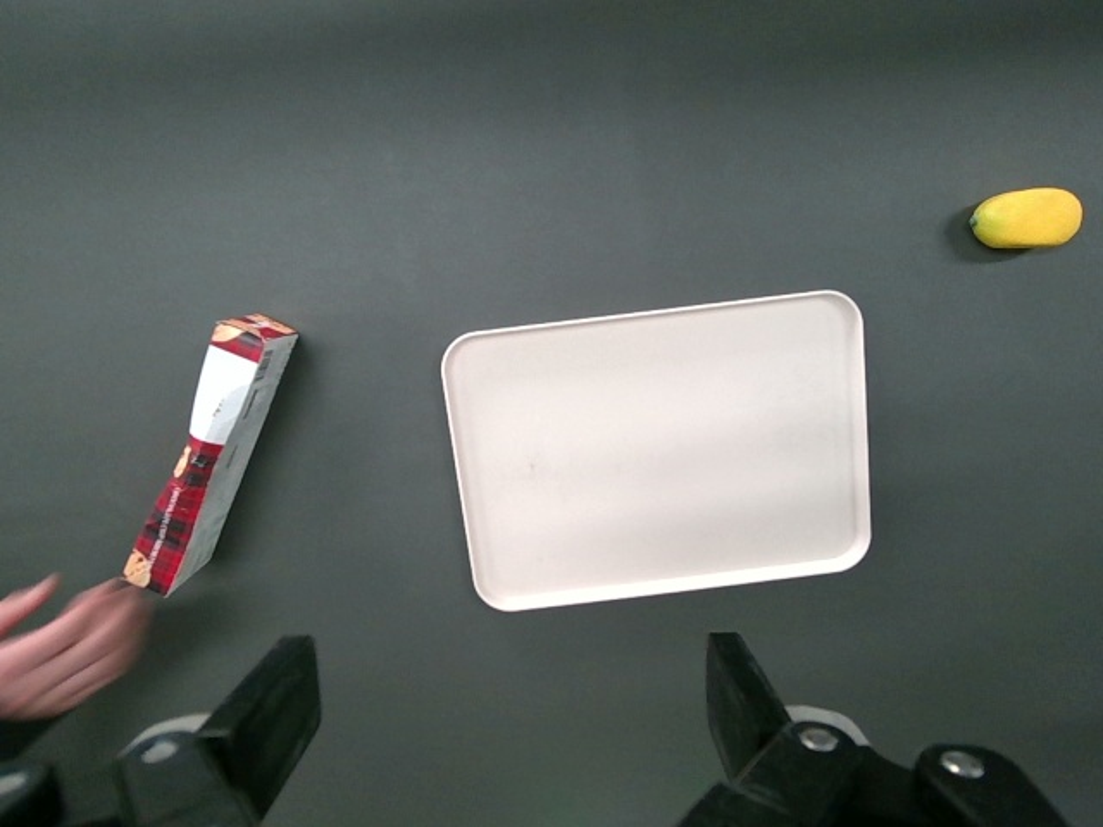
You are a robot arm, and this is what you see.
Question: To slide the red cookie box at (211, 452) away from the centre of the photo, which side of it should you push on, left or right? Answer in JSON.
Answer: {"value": "right"}

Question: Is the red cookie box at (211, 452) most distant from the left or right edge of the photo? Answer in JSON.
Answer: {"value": "right"}

